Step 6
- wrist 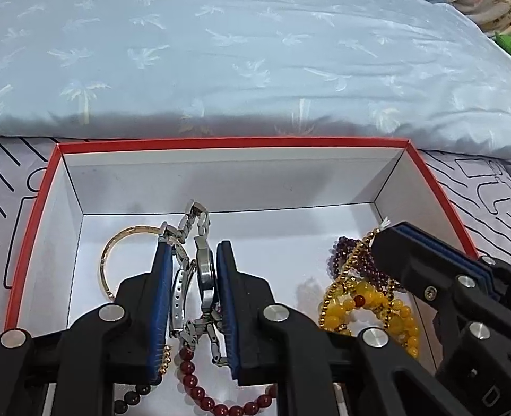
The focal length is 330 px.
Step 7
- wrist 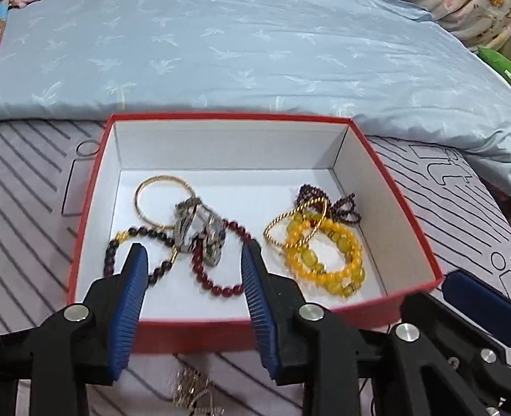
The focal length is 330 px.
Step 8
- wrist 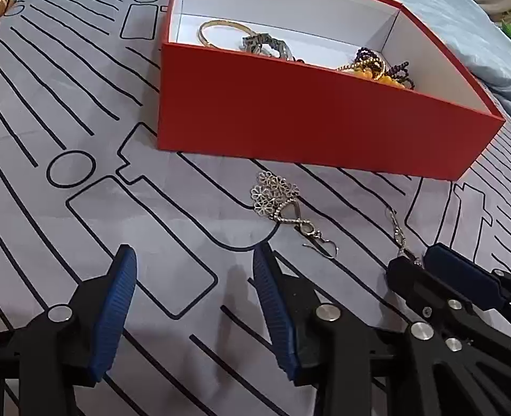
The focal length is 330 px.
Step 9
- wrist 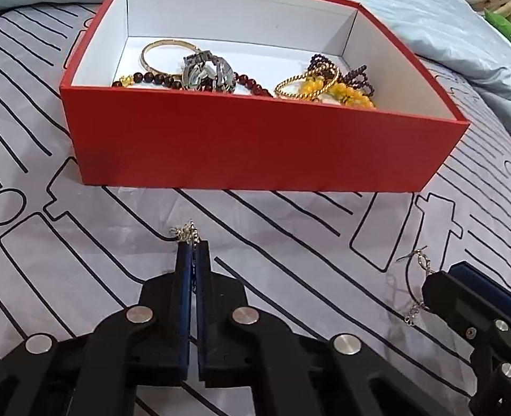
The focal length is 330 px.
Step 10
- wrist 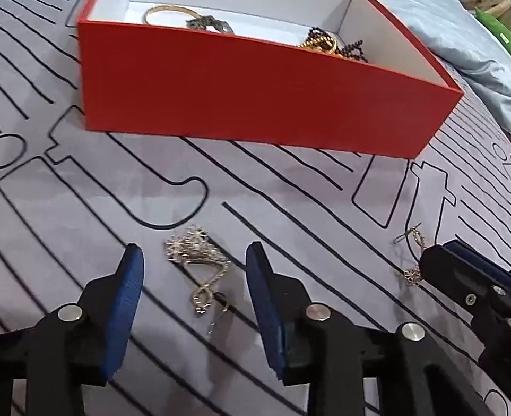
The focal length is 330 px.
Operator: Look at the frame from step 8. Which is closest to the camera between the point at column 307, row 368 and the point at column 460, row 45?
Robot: point at column 307, row 368
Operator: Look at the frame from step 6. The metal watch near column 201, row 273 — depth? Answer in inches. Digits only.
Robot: 4.3
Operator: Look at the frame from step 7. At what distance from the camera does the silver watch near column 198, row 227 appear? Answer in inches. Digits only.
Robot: 10.4
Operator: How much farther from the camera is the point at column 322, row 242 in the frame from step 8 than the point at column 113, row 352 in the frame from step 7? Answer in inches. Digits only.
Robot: 3.8
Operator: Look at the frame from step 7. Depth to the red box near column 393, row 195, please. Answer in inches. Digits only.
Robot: 9.7
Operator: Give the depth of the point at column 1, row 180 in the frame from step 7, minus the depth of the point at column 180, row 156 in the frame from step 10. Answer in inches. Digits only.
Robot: 3.5
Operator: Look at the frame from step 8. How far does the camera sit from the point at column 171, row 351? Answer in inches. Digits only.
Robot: 4.7
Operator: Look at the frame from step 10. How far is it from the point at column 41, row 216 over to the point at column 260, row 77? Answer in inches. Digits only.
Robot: 4.7
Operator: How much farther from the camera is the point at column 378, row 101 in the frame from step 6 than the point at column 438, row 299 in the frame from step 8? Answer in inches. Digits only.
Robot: 6.2
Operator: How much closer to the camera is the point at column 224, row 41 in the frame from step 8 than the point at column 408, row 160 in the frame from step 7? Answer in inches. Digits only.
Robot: 5.4
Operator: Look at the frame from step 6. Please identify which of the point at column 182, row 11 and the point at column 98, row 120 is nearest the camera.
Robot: point at column 98, row 120
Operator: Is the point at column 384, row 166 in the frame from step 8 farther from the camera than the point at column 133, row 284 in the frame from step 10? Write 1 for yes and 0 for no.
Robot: 1
